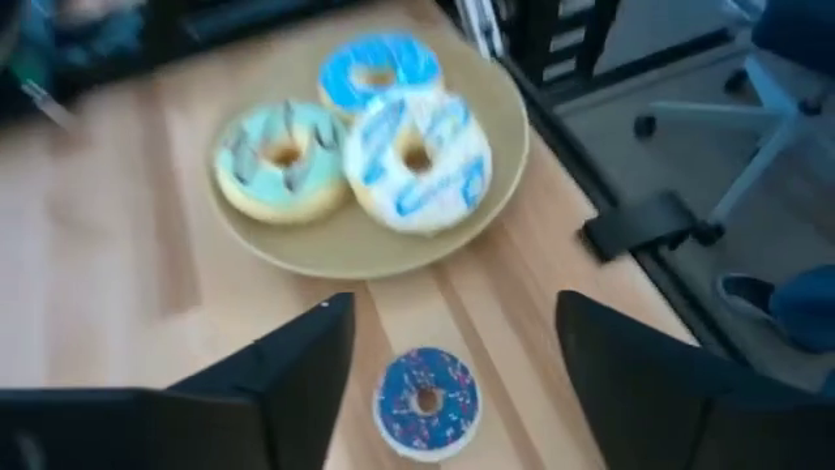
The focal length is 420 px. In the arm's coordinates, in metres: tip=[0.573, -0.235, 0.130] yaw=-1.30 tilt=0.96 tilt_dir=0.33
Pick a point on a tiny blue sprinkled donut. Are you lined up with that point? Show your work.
Tiny blue sprinkled donut: pixel (427, 401)
Where the gripper would land if it went straight down: (462, 405)
Error right in the image ≈ -0.016 m
Error up in the image ≈ 0.002 m
Image right, in the arm's axes = (cos(yaw), sin(yaw)) = (cos(-1.30), sin(-1.30)) = (0.267, -0.964)
Image up, in the arm's axes = (-sin(yaw), cos(yaw)) = (0.964, 0.267)
Move = error right * image right + error up * image up = -0.016 * (0.267, -0.964) + 0.002 * (0.964, 0.267) = (-0.002, 0.016) m
Goal = tip + move = (0.573, -0.235) + (-0.002, 0.016) = (0.571, -0.219) m
Length of the move = sqrt((-0.002)^2 + 0.016^2) = 0.016 m
Lined up (within 0.02 m)? 0.016 < 0.02, so yes
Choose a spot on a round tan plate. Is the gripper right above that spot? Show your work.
Round tan plate: pixel (485, 196)
Where the gripper would land if it went straight down: (462, 405)
Error right in the image ≈ 0.020 m
Error up in the image ≈ 0.108 m
Image right, in the arm's axes = (cos(yaw), sin(yaw)) = (cos(-1.30), sin(-1.30)) = (0.267, -0.964)
Image up, in the arm's axes = (-sin(yaw), cos(yaw)) = (0.964, 0.267)
Move = error right * image right + error up * image up = 0.020 * (0.267, -0.964) + 0.108 * (0.964, 0.267) = (0.109, 0.010) m
Goal = tip + move = (0.573, -0.235) + (0.109, 0.010) = (0.682, -0.225) m
Length of the move = sqrt(0.109^2 + 0.010^2) = 0.109 m
Lined up (within 0.02 m)? 0.109 >= 0.02, so no
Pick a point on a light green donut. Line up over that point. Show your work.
Light green donut: pixel (281, 161)
Where the gripper would land if it went straight down: (462, 405)
Error right in the image ≈ -0.102 m
Error up in the image ≈ 0.140 m
Image right, in the arm's axes = (cos(yaw), sin(yaw)) = (cos(-1.30), sin(-1.30)) = (0.267, -0.964)
Image up, in the arm's axes = (-sin(yaw), cos(yaw)) = (0.964, 0.267)
Move = error right * image right + error up * image up = -0.102 * (0.267, -0.964) + 0.140 * (0.964, 0.267) = (0.108, 0.136) m
Goal = tip + move = (0.573, -0.235) + (0.108, 0.136) = (0.681, -0.099) m
Length of the move = sqrt(0.108^2 + 0.136^2) = 0.174 m
Lined up before moving (within 0.02 m)? 0.174 >= 0.02, so no
